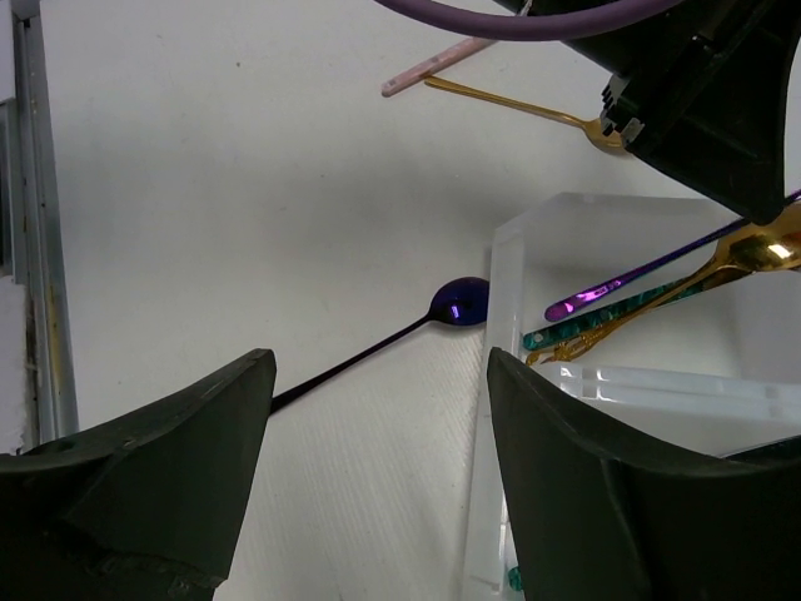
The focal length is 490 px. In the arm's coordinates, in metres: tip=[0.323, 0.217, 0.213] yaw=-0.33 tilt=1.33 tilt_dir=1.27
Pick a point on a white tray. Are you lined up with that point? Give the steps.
White tray: at (505, 282)
Where the gripper would land if lowered straight down: (426, 460)
Offset right in the image ≈ 0.058 m
Offset up in the image ≈ 0.109 m
Image right, in the arm's axes = (cos(yaw), sin(yaw)) = (cos(-0.33), sin(-0.33)) = (0.946, -0.324)
Image up, in the arm's axes = (-sin(yaw), cos(yaw)) = (0.324, 0.946)
Move = offset right × image right + offset up × image up = 0.058 × (0.946, -0.324) + 0.109 × (0.324, 0.946) = (0.090, 0.084) m
New position = tip + move = (0.323, 0.217) + (0.090, 0.084) = (0.413, 0.301) m
Length of the move = √(0.090² + 0.084²) = 0.123 m
Lined up (within 0.02 m)? 0.123 ≥ 0.02, so no
